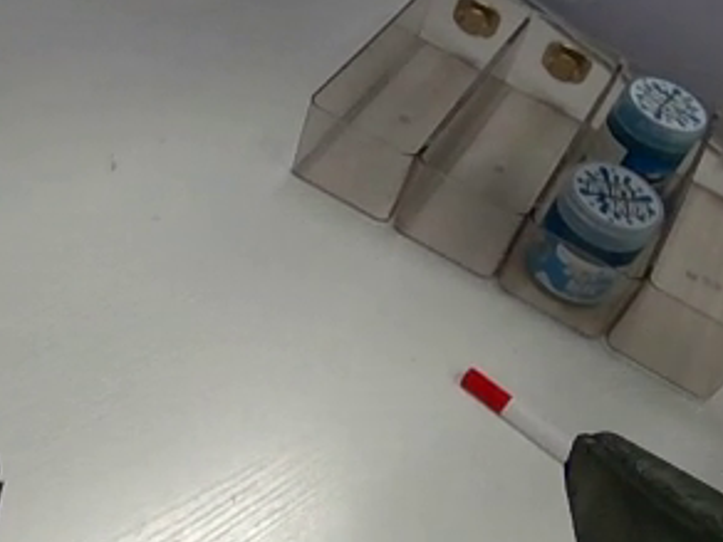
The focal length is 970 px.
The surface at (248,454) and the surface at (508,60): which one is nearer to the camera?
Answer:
The surface at (248,454)
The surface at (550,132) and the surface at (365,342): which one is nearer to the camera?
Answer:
The surface at (365,342)
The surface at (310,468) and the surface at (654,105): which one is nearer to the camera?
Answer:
The surface at (310,468)
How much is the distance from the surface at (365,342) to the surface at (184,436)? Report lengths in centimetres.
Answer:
12.9 cm
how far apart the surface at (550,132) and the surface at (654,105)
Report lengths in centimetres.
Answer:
9.6 cm
